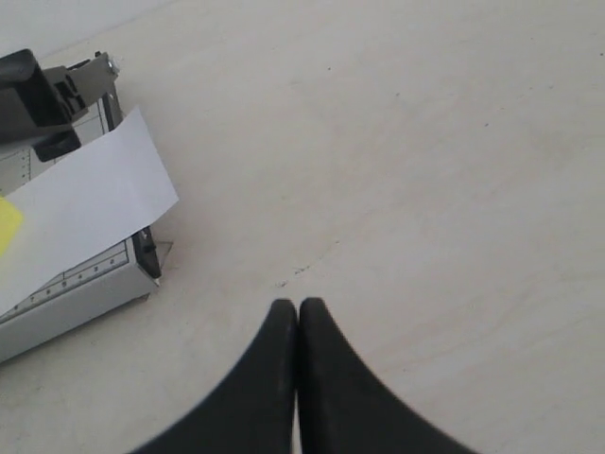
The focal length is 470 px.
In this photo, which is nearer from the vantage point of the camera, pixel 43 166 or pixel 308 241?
pixel 308 241

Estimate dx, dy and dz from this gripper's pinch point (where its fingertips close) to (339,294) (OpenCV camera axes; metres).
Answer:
(0.025, 0.021, 0.155)

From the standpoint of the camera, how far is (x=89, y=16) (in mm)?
513

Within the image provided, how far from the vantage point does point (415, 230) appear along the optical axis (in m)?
0.290

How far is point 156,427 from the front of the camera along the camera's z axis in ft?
0.835

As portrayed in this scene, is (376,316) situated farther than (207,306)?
No

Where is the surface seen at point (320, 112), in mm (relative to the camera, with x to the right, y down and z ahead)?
(18, -71, 371)

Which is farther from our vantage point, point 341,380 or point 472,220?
point 472,220

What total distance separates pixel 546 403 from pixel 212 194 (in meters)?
0.240

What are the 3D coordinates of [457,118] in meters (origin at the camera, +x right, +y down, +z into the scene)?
(0.114, -0.059, 0.336)

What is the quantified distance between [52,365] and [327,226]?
19.1cm

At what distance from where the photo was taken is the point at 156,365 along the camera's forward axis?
0.904 feet

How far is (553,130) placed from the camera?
312 millimetres

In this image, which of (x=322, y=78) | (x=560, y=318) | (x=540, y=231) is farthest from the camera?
(x=322, y=78)

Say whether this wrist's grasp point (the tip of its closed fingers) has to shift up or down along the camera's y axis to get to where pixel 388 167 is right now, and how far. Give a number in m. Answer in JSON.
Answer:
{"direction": "up", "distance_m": 0.057}

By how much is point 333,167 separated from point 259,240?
7.5 cm

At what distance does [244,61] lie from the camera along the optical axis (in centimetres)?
43.6

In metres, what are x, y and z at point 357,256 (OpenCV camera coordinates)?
(0.037, 0.034, 0.288)

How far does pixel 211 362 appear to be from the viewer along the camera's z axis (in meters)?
0.269

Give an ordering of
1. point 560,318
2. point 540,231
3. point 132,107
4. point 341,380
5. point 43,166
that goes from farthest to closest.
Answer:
point 132,107
point 43,166
point 540,231
point 560,318
point 341,380

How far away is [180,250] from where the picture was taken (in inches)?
12.65

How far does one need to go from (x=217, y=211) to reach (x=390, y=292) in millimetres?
136

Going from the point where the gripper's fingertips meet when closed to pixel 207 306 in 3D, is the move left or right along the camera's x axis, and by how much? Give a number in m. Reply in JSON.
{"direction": "left", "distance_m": 0.056}

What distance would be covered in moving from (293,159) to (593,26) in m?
0.251

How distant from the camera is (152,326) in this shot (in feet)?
0.955

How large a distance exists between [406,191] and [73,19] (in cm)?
41.9

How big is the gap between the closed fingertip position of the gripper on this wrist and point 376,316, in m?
0.152
